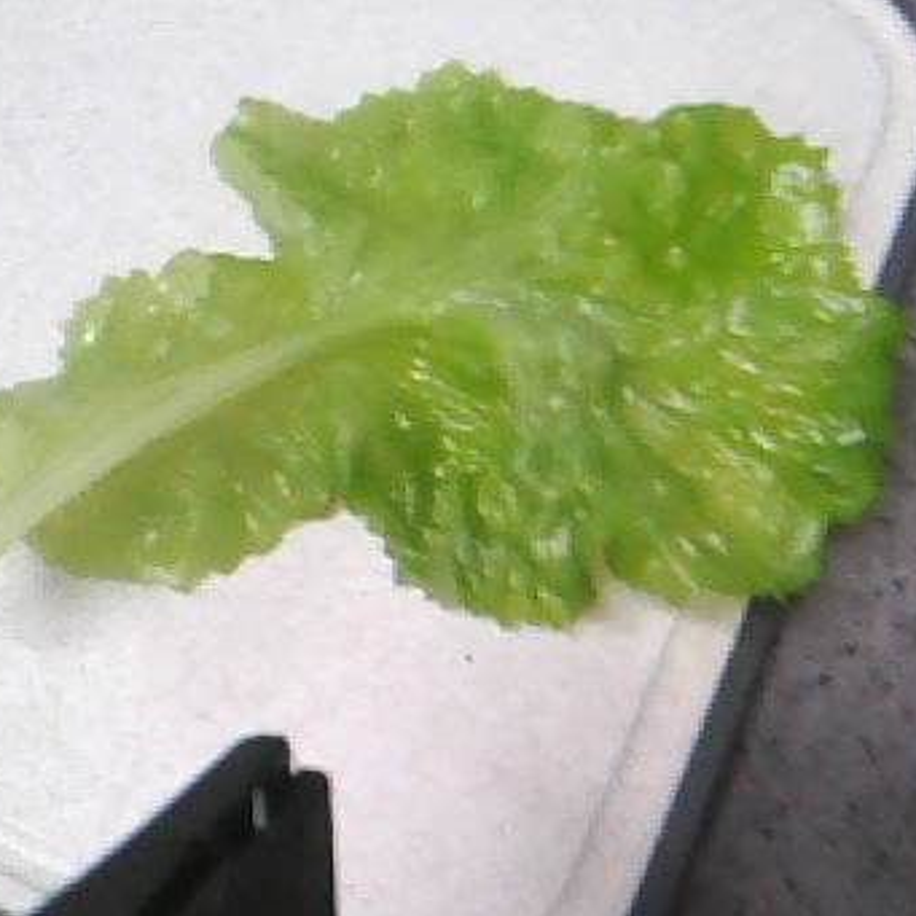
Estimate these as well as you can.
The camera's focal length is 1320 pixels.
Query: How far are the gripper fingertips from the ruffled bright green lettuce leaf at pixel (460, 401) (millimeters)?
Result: 118mm, roughly.
